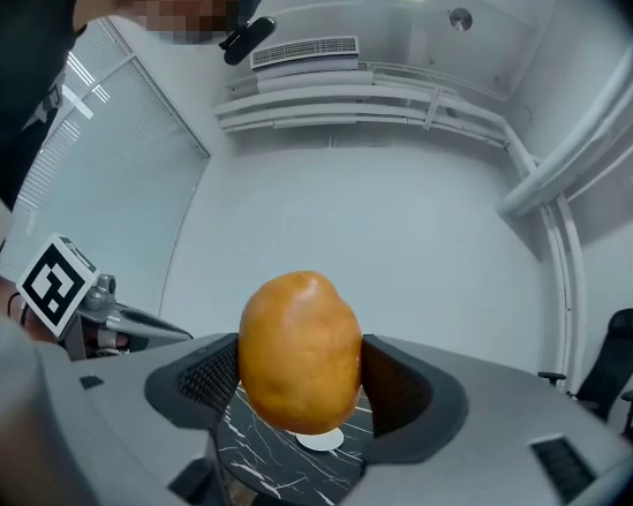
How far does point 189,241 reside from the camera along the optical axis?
4.145ft

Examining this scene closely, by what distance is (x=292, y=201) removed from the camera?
1.43 meters

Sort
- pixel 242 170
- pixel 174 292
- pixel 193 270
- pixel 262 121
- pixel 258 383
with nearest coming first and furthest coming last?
pixel 258 383 → pixel 174 292 → pixel 193 270 → pixel 262 121 → pixel 242 170

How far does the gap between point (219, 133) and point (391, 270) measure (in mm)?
2032

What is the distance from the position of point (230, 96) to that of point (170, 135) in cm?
104.2

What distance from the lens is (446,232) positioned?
1.21 metres

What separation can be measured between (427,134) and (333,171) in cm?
122.6

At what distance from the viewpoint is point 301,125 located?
147.9cm

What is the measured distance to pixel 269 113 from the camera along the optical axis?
4.318ft

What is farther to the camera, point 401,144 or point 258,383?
point 401,144

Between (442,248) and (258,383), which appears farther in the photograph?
(442,248)

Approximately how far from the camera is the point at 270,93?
3.771 ft

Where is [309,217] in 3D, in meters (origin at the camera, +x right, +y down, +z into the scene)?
(-0.054, -0.284, 1.360)

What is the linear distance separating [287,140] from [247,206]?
91.4cm

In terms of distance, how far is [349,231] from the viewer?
1291 mm

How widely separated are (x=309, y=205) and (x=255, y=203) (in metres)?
0.50

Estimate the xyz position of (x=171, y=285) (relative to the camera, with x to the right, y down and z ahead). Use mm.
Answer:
(-1074, 246, 1040)

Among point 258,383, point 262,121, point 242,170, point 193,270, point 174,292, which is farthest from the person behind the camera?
point 242,170

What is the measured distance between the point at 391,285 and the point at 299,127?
6.288 feet

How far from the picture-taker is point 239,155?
1.71 m

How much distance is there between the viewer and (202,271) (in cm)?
130.2

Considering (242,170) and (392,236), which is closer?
(392,236)

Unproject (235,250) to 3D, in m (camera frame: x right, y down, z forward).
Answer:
(-0.661, -0.018, 1.337)
